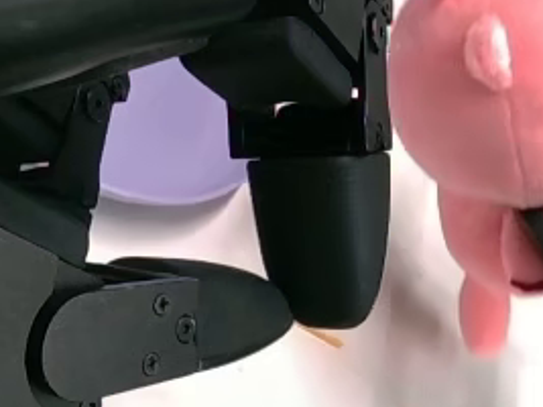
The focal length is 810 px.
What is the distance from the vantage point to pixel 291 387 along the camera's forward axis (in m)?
0.410

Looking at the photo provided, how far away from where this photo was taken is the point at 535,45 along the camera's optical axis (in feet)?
1.108

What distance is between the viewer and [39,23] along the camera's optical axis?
6.6 centimetres

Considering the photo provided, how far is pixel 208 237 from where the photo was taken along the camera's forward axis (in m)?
0.418

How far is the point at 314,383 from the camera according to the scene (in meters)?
0.421

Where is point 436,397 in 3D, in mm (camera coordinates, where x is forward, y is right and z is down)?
(482, 99, 117)

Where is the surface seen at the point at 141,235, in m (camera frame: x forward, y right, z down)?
(0.388, -0.063, 0.015)

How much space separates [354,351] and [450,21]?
0.642ft

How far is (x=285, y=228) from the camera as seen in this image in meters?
0.152

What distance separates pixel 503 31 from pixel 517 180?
0.067 m

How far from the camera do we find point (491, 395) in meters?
0.520

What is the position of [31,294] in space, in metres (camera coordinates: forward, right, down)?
(0.097, -0.029, 0.011)

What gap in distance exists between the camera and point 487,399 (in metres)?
0.514

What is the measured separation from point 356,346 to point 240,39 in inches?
14.10

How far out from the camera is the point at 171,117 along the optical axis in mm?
428
